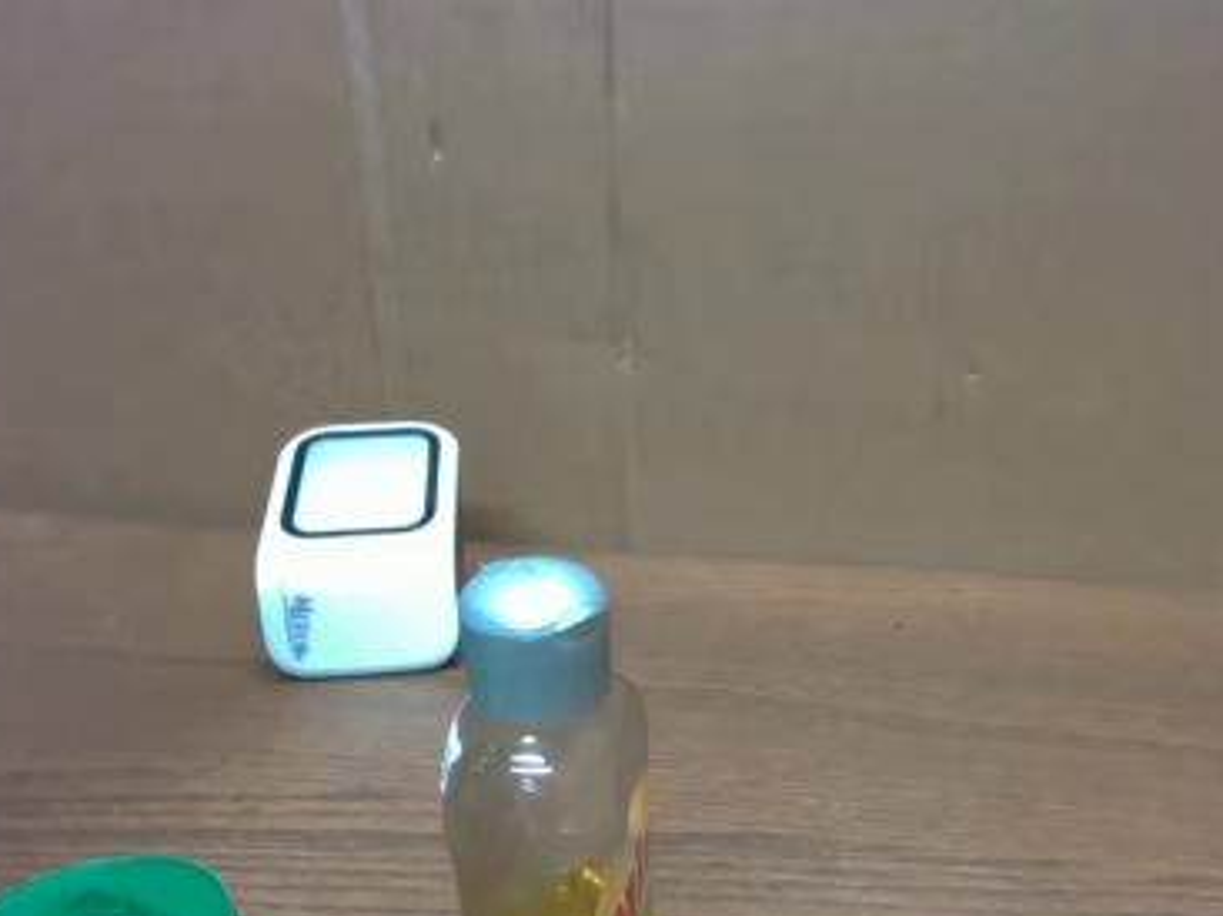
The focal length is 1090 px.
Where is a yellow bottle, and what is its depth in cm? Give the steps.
Location: (549, 740)
Endpoints: (458, 887), (645, 876)
Size in pixels = √((645 - 458)² + (887 - 876)²) = 187 px
Actual size ≈ 4.1 cm
Distance from the camera = focal length × actual size / size in pixels = 1090 × 4.1 / 187 = 23.9 cm
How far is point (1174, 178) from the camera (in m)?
0.53
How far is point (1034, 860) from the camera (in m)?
0.40
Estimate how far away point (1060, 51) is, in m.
0.51
